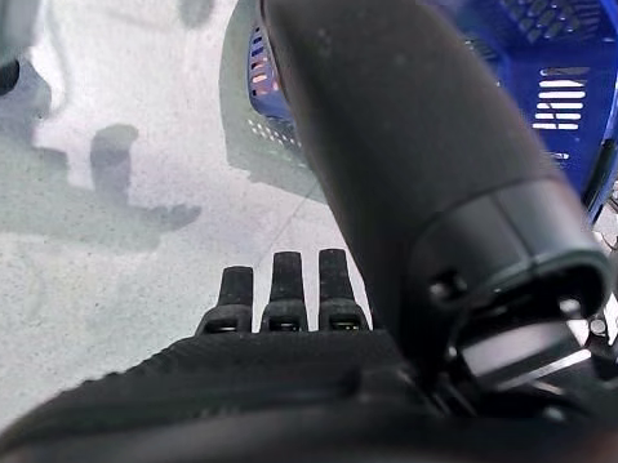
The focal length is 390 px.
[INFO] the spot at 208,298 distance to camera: 0.585 metres
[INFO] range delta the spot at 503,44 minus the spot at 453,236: 0.516 metres
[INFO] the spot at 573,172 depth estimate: 0.535 metres
